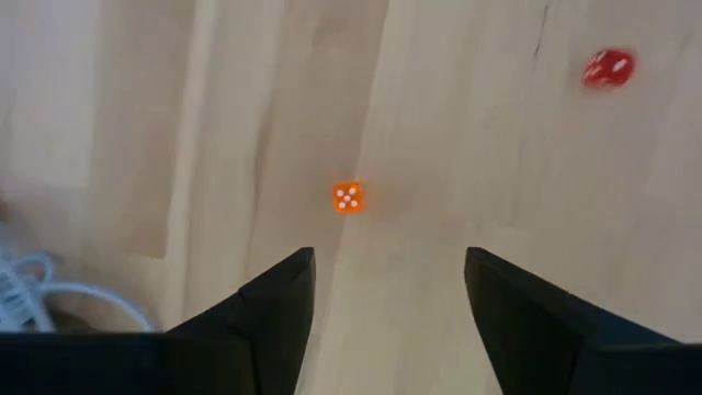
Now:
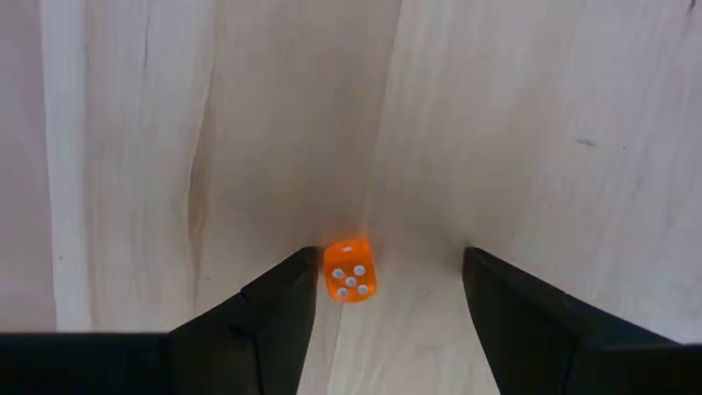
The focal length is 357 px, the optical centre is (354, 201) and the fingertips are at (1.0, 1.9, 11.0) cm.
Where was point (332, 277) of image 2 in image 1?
[336, 196]
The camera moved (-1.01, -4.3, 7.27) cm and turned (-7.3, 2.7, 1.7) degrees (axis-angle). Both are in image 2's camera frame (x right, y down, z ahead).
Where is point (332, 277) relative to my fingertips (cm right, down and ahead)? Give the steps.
In image 1: (336, 196)
Lens distortion: small
Corrected for the turn = (336, 196) rotated by (7.3, -2.7, -1.7) degrees = (318, 151)
Shift in y = 151 − 277 = -126 px
Pixels from centre = 151 − 201 = -50 px
Depth = (focal length × move down − pixels from centre × move ahead) / shift = (357 × (-4.3) − (-50) × 7.27) / (-126) = (-1535.1 − (-363.5)) / (-126) = -1171.6 / (-126) = 9.3 cm
Right of the camera = (x − centre x) × depth / focal length = (332 − 354) × 9.3 / 357 = -0.6 cm
Down from the camera = (y − centre y) × depth / focal length = (277 − 201) × 9.3 / 357 = 2.0 cm
Offset = (right, down, depth) − fingertips = (-0.6, 2.0, 9.3) − (1.0, 1.9, 11.0) = (-1.6, 0.1, -1.7) cm
Would closing now pinch that exact spot? yes
